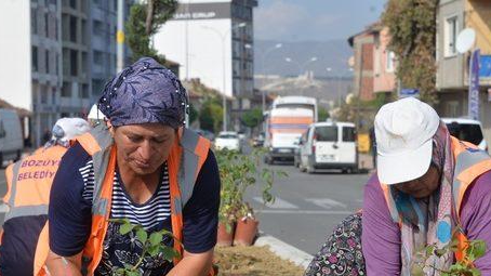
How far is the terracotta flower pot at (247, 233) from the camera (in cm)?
1093.8
